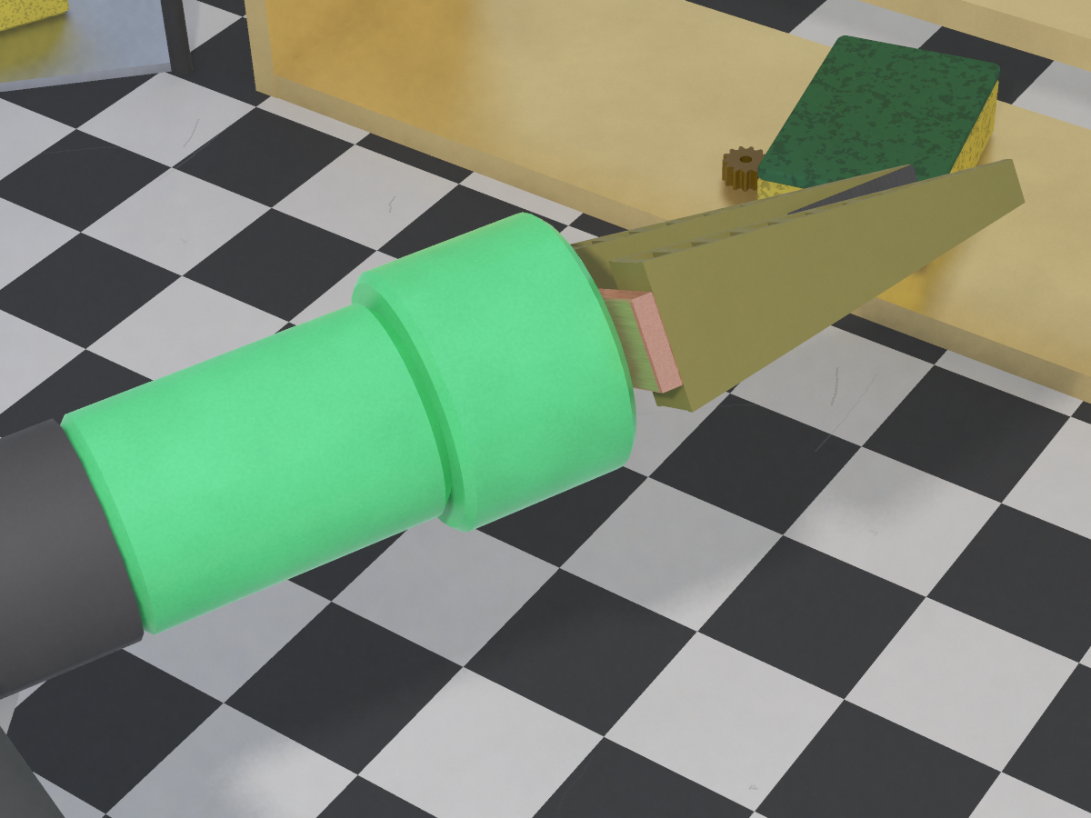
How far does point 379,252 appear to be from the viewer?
1020 millimetres

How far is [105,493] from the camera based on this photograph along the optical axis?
19.98 inches

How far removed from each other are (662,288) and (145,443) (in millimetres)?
119

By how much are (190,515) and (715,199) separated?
1.779 feet

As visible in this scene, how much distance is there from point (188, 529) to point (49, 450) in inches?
1.38

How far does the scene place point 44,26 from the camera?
1.165 meters

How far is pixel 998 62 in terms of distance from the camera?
112.0 centimetres

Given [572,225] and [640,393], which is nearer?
[640,393]

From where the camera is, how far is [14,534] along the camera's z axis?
1.641 ft

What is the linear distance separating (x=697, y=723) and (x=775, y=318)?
29.5 centimetres

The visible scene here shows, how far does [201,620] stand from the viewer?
851 mm

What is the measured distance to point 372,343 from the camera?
53.0 centimetres

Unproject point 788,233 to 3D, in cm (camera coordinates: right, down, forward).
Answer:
(5.6, -4.0, 54.1)

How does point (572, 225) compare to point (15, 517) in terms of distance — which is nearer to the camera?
point (15, 517)

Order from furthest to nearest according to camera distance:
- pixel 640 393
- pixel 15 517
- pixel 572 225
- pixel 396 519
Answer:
pixel 572 225 > pixel 640 393 > pixel 396 519 > pixel 15 517

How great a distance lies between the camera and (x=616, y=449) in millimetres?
548

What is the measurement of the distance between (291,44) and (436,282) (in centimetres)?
60.2

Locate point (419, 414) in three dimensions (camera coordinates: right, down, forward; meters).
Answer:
(-0.028, 0.001, 0.527)

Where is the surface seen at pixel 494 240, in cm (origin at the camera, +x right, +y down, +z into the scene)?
(-1.2, -3.9, 54.5)

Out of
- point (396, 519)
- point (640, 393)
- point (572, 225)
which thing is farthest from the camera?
point (572, 225)

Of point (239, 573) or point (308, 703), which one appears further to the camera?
point (308, 703)

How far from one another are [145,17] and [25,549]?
0.710 metres

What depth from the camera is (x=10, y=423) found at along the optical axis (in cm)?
94.0
